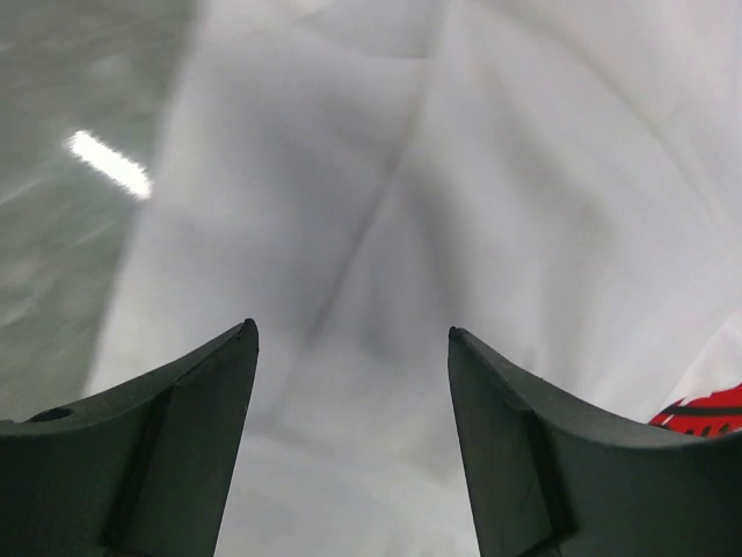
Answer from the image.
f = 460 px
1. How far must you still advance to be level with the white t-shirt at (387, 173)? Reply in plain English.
Moving straight along its axis, the tool tip reaches the level of the white t-shirt at (387, 173) after 5.8 centimetres.
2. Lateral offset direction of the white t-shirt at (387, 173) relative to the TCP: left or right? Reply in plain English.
To grasp the white t-shirt at (387, 173), the jaws have to slide right.
